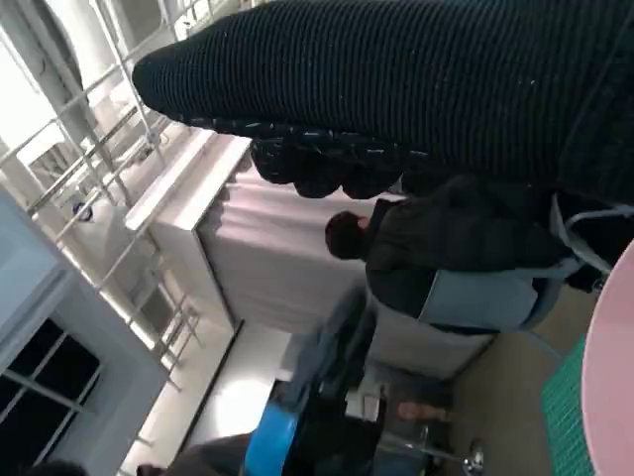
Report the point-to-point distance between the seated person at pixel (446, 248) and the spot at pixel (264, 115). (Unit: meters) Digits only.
0.999
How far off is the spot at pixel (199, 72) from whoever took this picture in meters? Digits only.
0.071
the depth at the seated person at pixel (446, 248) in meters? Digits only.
1.009
